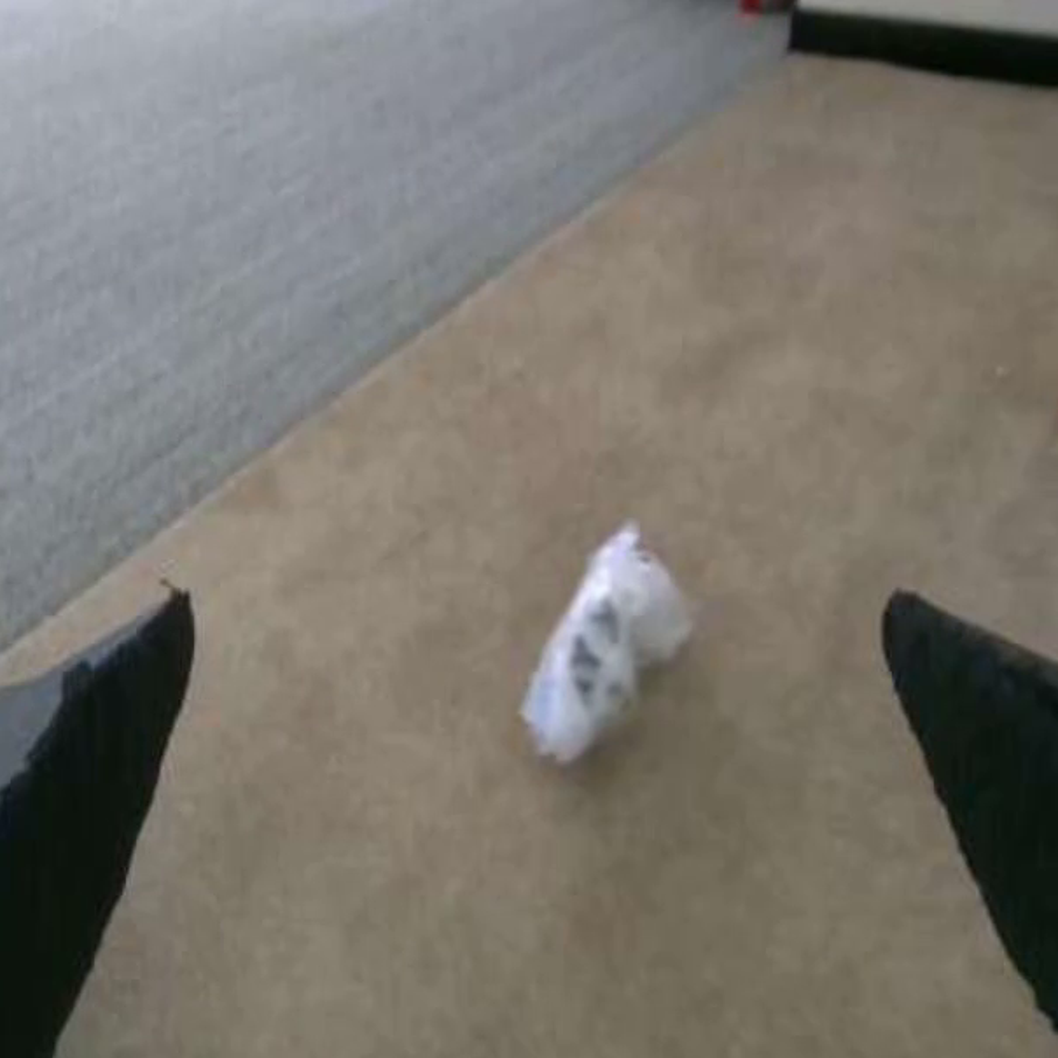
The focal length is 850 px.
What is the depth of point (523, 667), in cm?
58.0
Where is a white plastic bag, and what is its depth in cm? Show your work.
Location: (626, 623)
Endpoints: (530, 727), (663, 569)
Apparent size = √((663 − 530)² + (727 − 569)²) = 207 px
True size ≈ 12.1 cm
Distance = focal length × true size ÷ apparent size = 850 × 12.1 ÷ 207 = 49.7 cm
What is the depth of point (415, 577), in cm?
64.9
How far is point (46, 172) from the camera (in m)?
1.344
